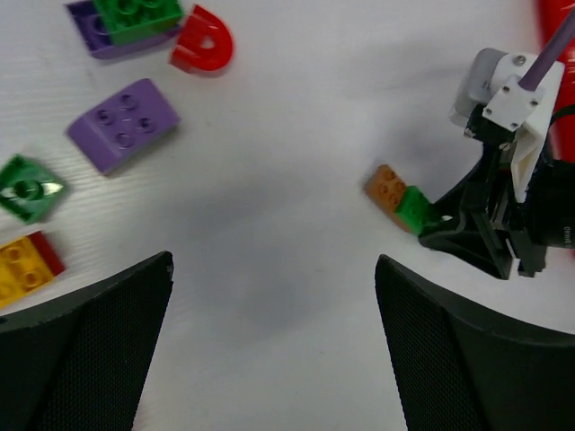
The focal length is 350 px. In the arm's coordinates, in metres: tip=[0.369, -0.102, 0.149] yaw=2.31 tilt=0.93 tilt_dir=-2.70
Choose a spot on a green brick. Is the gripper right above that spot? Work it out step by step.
Green brick: at (130, 20)
Spot straight below the gripper: (214, 238)
Gap right in the picture ≈ -0.061 m
Gap up in the picture ≈ 0.139 m
Picture right, in the arm's axes = (cos(yaw), sin(yaw)) = (cos(2.31), sin(2.31)) = (-0.674, 0.739)
Picture up, in the arm's axes = (-sin(yaw), cos(yaw)) = (-0.739, -0.674)
Move = gap right × picture right + gap up × picture up = -0.061 × (-0.674, 0.739) + 0.139 × (-0.739, -0.674) = (-0.062, -0.139) m
New position = tip + move = (0.369, -0.102) + (-0.062, -0.139) = (0.307, -0.241) m
Length of the move = √((-0.062)² + (-0.139)²) = 0.152 m
Lined up (within 0.02 m)? 0.152 ≥ 0.02, so no
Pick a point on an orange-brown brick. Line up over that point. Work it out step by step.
Orange-brown brick: at (386, 188)
Spot straight below the gripper: (214, 238)
Gap right in the picture ≈ 0.149 m
Gap up in the picture ≈ 0.044 m
Picture right, in the arm's axes = (cos(yaw), sin(yaw)) = (cos(2.31), sin(2.31)) = (-0.674, 0.739)
Picture up, in the arm's axes = (-sin(yaw), cos(yaw)) = (-0.739, -0.674)
Move = gap right × picture right + gap up × picture up = 0.149 × (-0.674, 0.739) + 0.044 × (-0.739, -0.674) = (-0.133, 0.080) m
New position = tip + move = (0.369, -0.102) + (-0.133, 0.080) = (0.236, -0.022) m
Length of the move = √((-0.133)² + 0.080²) = 0.155 m
Lined up before moving (within 0.02 m)? 0.155 ≥ 0.02, so no
